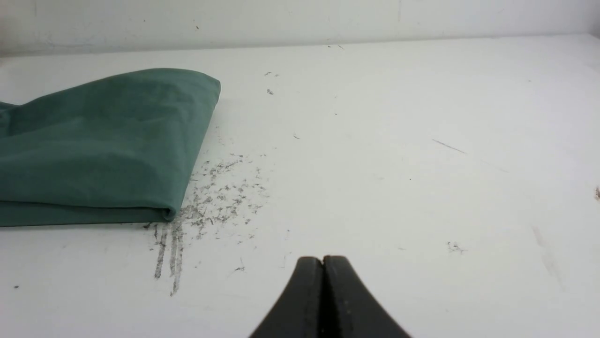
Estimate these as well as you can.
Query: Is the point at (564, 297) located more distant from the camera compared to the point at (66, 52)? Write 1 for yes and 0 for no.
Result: 0
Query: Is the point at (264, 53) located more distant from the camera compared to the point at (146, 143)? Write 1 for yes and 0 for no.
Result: 1
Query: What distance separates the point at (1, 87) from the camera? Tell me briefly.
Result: Approximately 63.3 cm.
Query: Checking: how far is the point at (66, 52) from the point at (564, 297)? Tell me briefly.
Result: It's about 79.7 cm.
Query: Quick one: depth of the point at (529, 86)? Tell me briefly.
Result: 56.8 cm or so.
